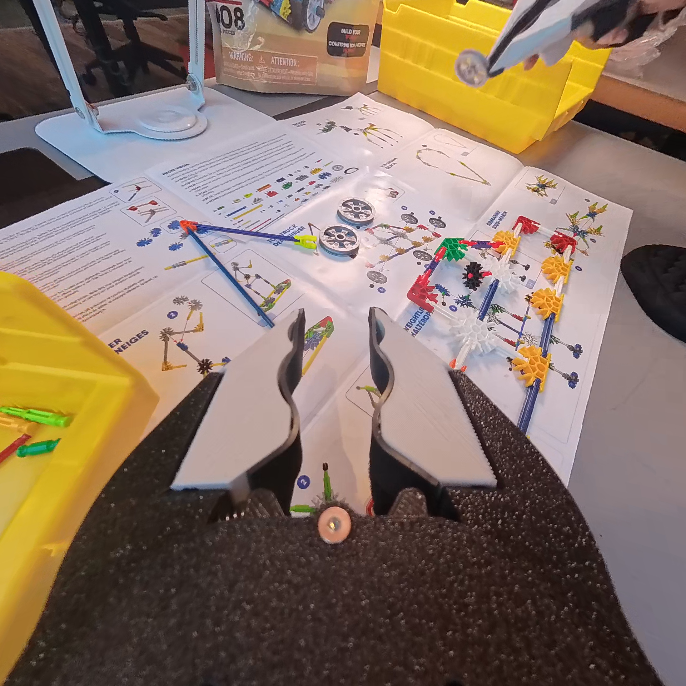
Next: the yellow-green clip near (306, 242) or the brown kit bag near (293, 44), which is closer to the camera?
the yellow-green clip

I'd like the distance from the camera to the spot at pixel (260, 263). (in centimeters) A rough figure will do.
around 24 cm

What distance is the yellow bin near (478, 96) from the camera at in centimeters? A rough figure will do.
around 40 cm

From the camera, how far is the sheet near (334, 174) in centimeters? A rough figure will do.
around 33 cm

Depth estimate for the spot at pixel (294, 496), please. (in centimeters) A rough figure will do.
around 15 cm

